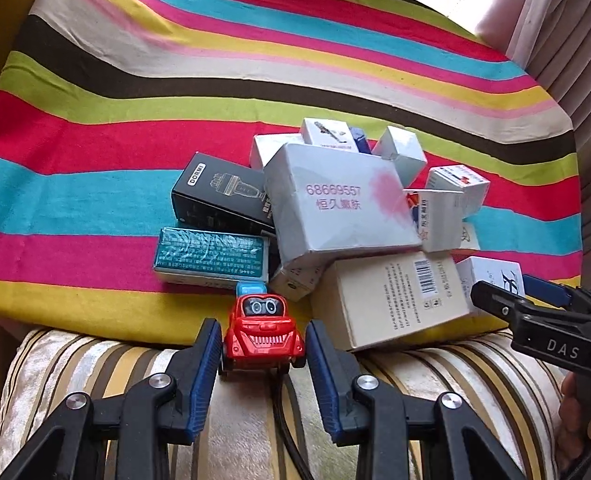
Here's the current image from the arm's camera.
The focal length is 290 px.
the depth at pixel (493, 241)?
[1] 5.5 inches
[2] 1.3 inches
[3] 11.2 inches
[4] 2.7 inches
3

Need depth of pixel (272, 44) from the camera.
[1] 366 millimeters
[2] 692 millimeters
1

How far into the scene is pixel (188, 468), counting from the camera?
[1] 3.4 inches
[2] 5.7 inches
1

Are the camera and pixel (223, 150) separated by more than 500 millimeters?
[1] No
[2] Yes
1

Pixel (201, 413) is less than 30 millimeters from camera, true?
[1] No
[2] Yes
1

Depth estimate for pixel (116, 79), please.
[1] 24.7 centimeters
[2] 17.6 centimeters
1

